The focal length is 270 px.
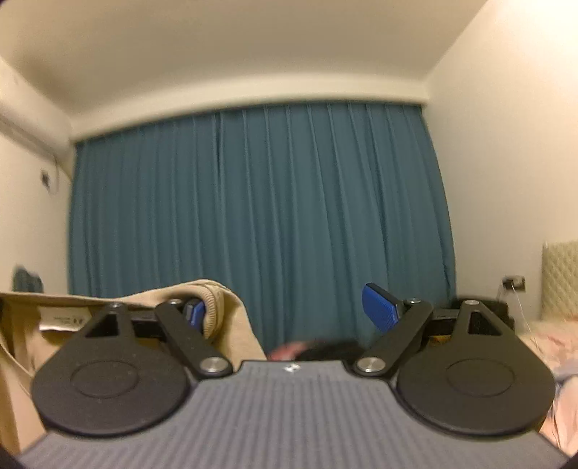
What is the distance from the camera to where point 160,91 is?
6.015ft

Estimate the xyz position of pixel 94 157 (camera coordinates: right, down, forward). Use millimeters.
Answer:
(-1804, -638, 1866)

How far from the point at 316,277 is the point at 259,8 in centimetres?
186.6

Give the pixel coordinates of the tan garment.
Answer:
(231, 324)

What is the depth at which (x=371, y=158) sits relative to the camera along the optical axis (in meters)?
2.041

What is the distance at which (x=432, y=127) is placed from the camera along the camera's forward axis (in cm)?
207.7

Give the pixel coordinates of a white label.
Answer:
[63, 319]

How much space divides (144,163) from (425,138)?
2.435m

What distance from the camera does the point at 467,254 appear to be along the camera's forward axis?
6.002 ft

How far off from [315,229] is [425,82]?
68.29 inches

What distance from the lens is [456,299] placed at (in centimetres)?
192.3

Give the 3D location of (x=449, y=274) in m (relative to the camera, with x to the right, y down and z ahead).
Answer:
(1.297, 0.386, 1.947)

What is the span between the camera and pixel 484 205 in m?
1.597

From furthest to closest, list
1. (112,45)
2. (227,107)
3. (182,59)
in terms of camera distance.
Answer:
(227,107) > (182,59) > (112,45)

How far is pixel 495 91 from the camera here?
4.080ft

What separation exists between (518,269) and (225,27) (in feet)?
8.230

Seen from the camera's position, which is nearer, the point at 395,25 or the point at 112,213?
the point at 395,25

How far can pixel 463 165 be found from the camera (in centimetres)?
176.8

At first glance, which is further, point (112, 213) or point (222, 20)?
point (112, 213)
